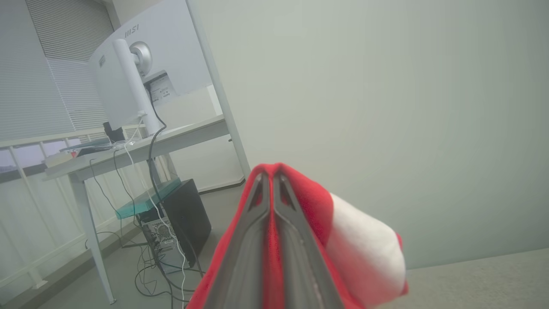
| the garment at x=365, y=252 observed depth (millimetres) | 89 |
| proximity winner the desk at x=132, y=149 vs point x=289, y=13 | point x=289, y=13 |
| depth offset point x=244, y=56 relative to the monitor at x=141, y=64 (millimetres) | -231 |
